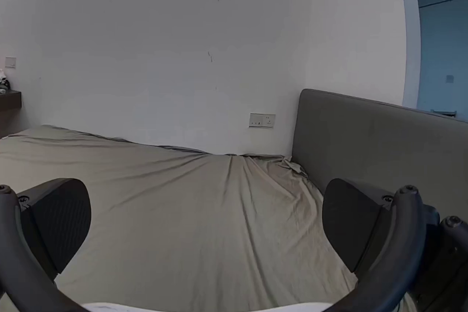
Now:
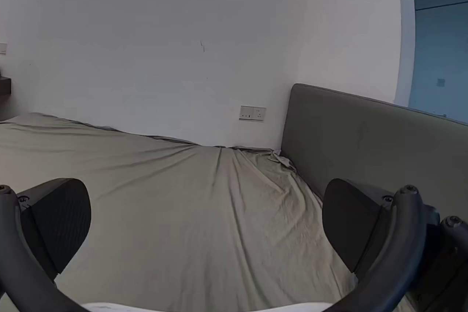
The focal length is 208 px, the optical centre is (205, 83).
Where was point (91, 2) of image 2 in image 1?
[98, 16]
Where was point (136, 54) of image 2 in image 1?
[145, 65]
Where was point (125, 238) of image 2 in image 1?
[137, 247]
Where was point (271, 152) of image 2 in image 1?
[282, 158]
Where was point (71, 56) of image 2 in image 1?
[80, 69]
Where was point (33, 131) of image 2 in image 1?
[44, 143]
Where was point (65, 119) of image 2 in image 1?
[76, 131]
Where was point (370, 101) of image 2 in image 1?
[378, 104]
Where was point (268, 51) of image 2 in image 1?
[275, 58]
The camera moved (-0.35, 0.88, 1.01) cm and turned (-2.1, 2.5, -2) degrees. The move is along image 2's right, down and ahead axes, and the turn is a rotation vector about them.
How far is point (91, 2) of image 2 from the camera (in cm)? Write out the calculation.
In image 1: (98, 16)
Lens distortion: too large to triangulate
Depth by eye ≈ 124.8 cm
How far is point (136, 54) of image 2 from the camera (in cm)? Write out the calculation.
In image 1: (145, 65)
Lens distortion: small
With the camera's turn undone = (145, 65) rotated by (2.1, -2.5, 2) degrees = (136, 55)
Parallax in y = 55 - 54 = 1 px, too small to triangulate
Depth by eye ≈ 130.4 cm
